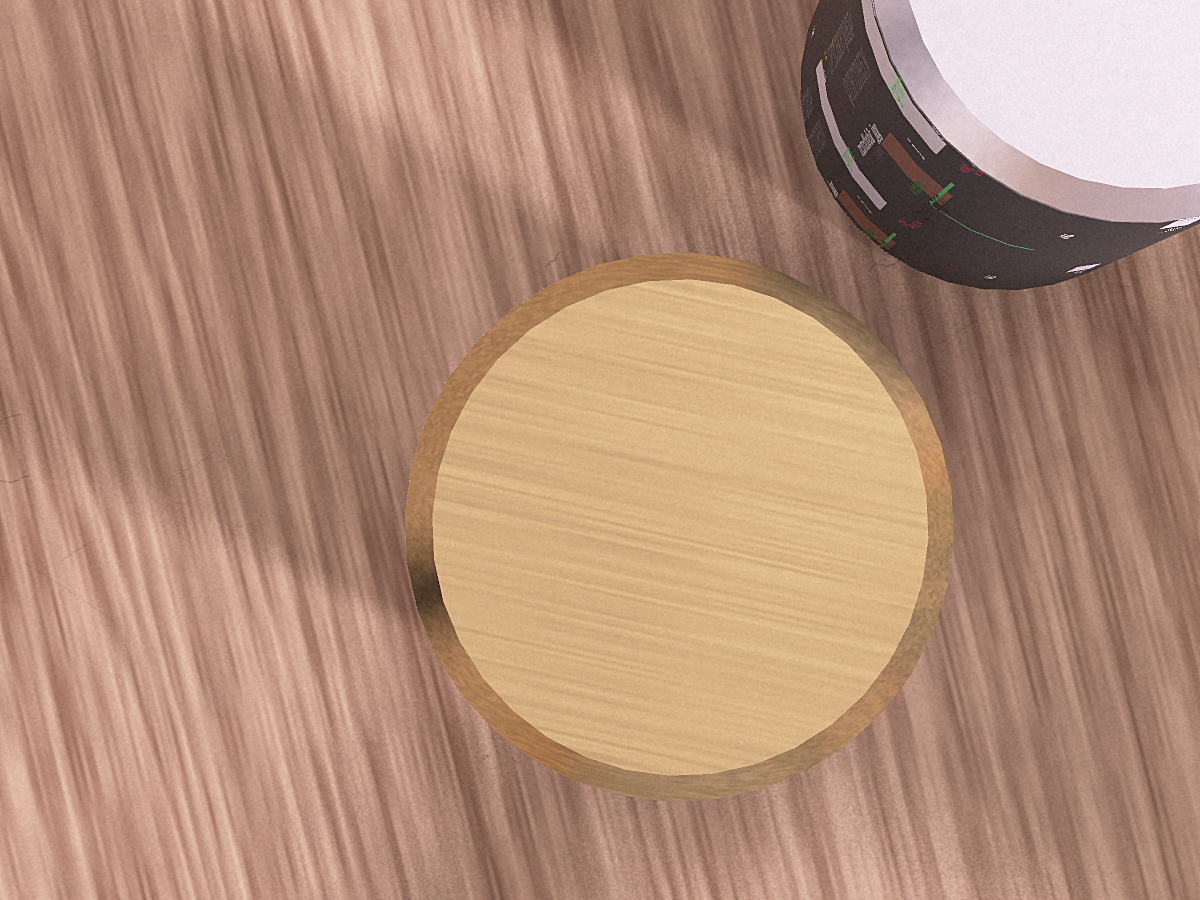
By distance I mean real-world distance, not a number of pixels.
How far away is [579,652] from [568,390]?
0.035m

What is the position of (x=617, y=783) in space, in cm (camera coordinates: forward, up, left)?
(29.4, -4.5, -0.2)

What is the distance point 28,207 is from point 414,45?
7.7 cm

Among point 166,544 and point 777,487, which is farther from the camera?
point 166,544

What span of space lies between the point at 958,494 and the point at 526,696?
136mm

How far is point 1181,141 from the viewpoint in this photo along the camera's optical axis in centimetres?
29.3

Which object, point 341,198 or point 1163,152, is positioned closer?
point 1163,152

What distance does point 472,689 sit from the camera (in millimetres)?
294

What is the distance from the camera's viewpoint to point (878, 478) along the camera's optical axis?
0.958 ft

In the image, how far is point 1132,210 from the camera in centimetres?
29.5

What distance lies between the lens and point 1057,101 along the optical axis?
0.293 m

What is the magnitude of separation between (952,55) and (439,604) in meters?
0.100

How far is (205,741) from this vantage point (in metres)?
0.401

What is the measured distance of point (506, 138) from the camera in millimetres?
403

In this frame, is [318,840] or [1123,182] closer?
[1123,182]

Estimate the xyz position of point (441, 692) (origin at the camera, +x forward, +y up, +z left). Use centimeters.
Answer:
(40.2, -4.4, 2.9)

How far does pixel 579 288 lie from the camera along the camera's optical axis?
0.966 ft

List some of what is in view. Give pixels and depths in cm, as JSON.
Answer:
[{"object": "can", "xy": [679, 527], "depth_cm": 29.2}]
